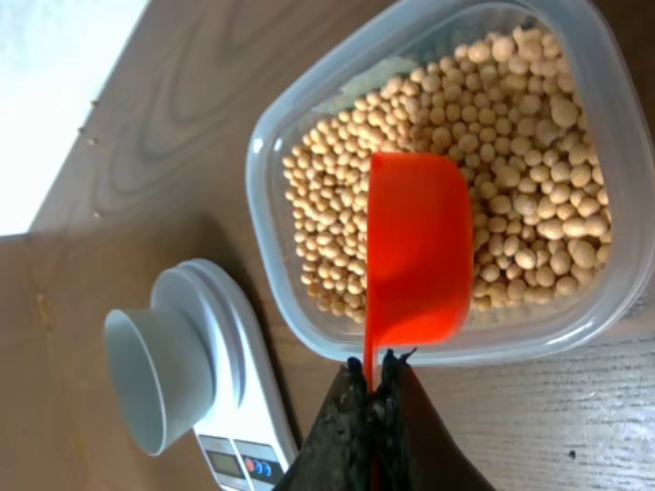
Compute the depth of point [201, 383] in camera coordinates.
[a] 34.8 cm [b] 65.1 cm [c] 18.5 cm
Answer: a
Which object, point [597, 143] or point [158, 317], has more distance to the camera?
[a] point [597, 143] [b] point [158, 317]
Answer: b
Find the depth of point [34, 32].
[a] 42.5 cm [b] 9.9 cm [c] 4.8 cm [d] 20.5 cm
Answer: a
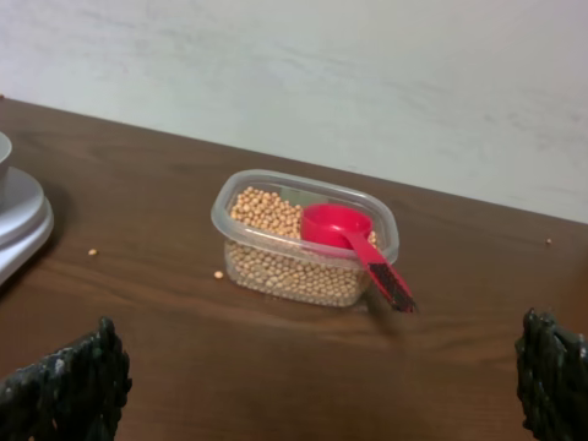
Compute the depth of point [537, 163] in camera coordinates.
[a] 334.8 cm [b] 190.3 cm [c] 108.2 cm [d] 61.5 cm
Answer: d
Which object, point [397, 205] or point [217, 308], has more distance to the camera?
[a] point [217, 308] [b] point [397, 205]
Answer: b
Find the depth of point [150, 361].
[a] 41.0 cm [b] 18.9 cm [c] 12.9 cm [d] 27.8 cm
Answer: d
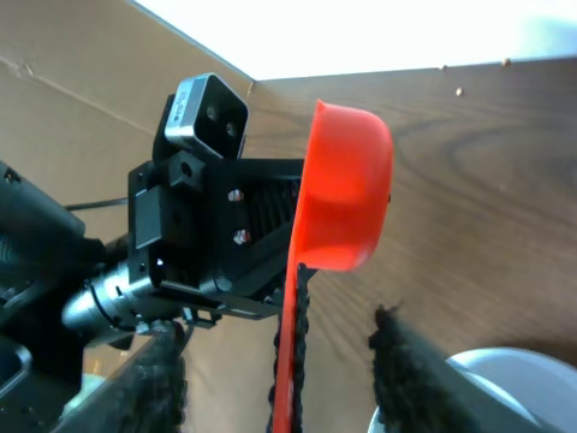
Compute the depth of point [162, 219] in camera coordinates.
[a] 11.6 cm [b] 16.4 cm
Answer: b
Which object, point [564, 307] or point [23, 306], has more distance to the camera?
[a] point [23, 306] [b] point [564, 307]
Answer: b
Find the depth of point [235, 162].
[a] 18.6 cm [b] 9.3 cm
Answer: a
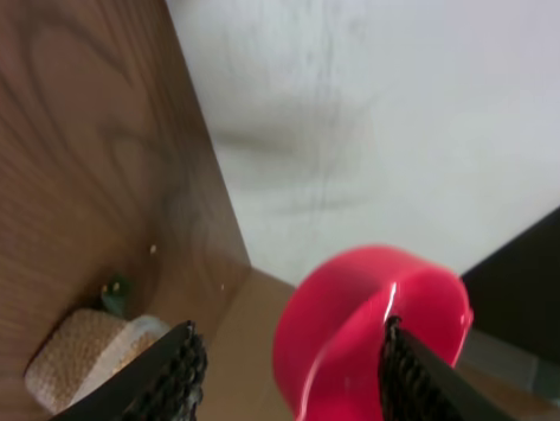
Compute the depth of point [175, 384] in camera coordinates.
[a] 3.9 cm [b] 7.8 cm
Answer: b
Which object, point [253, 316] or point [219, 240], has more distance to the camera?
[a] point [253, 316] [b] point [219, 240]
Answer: a
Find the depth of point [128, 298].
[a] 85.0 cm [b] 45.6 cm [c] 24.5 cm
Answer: b
